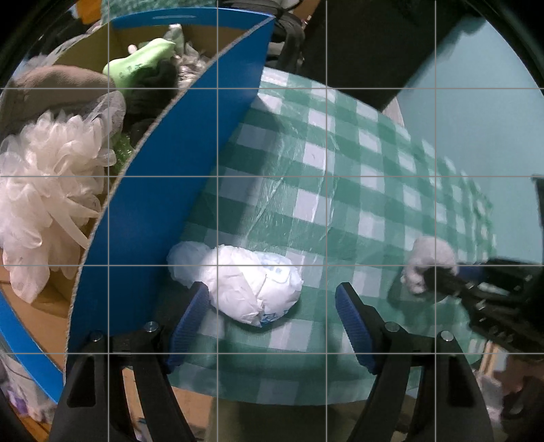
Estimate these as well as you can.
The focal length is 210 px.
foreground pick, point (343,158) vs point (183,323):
point (183,323)
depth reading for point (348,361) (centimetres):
15.8
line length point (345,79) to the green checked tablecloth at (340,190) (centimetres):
94.6
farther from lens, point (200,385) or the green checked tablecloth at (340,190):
green checked tablecloth at (340,190)
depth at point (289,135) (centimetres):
20.4
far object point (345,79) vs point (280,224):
point (345,79)
